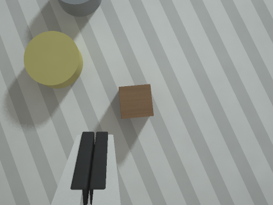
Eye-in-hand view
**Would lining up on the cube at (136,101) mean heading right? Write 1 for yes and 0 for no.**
1

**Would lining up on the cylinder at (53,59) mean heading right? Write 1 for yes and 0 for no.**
0

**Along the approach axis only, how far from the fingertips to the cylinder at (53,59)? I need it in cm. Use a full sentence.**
Along the tool axis, the cylinder at (53,59) sits beyond the tool tip by 10.1 cm.

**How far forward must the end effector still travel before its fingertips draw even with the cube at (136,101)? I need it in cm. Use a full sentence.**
For the fingertips to be even with the cube at (136,101), the arm must advance 7.8 cm.

